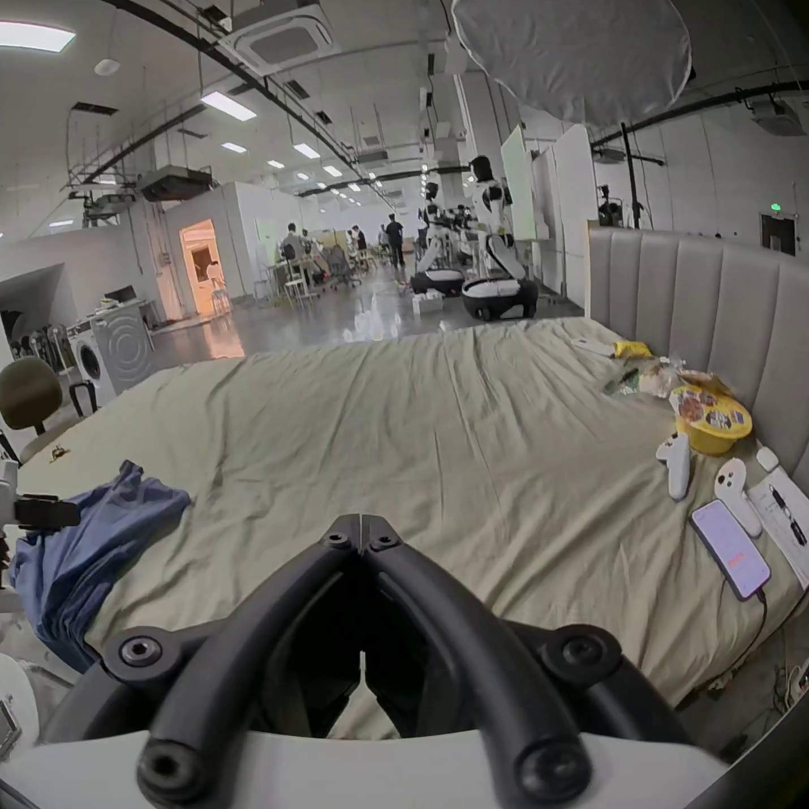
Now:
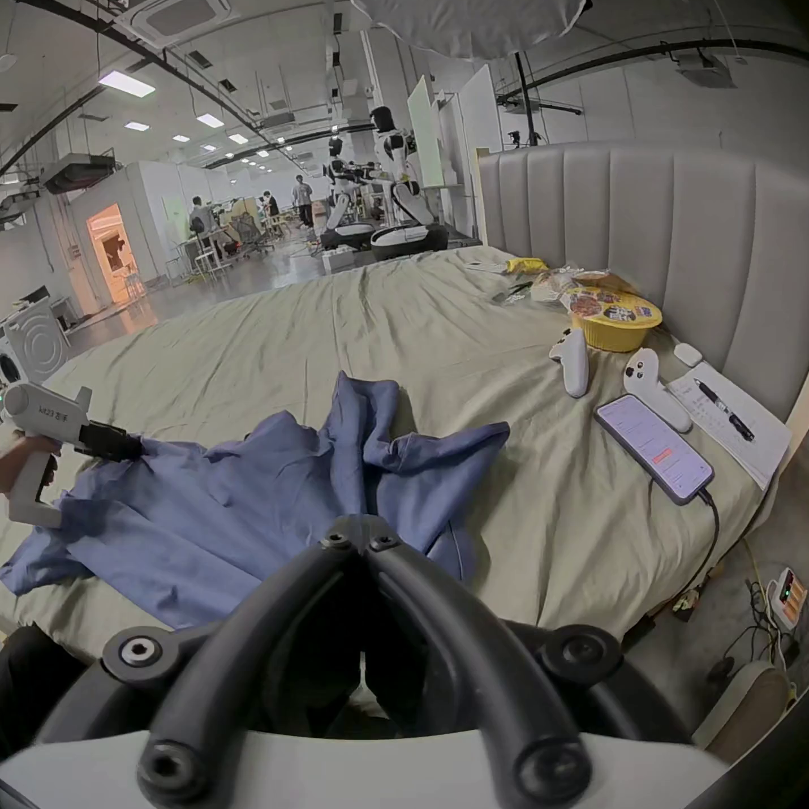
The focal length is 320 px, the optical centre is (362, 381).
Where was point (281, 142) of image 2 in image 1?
[372, 178]
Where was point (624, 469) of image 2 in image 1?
[707, 570]
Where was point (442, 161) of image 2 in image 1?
[535, 213]
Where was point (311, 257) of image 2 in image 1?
[399, 297]
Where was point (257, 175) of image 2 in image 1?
[345, 207]
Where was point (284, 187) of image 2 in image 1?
[373, 222]
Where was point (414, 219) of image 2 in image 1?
[506, 271]
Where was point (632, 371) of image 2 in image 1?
[723, 479]
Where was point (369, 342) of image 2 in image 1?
[494, 422]
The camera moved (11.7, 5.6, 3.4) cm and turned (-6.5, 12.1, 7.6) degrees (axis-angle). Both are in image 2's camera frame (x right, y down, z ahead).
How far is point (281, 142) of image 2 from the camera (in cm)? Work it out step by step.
In image 1: (372, 178)
Lens distortion: too large to triangulate
Estimated depth: about 583.4 cm
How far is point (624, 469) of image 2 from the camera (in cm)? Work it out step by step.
In image 1: (707, 570)
Lens distortion: too large to triangulate
Estimated depth: about 25.1 cm
